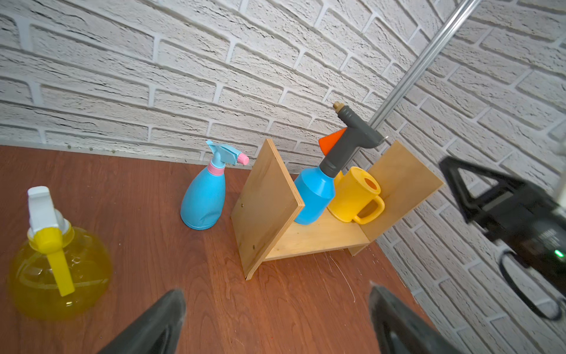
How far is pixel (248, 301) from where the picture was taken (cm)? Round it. 38 cm
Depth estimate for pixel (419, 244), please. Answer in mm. 660 mm
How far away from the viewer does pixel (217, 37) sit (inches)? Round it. 16 in
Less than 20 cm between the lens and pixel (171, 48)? no
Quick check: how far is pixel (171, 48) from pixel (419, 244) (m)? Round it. 0.85 m
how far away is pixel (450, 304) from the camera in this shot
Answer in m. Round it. 0.58 m
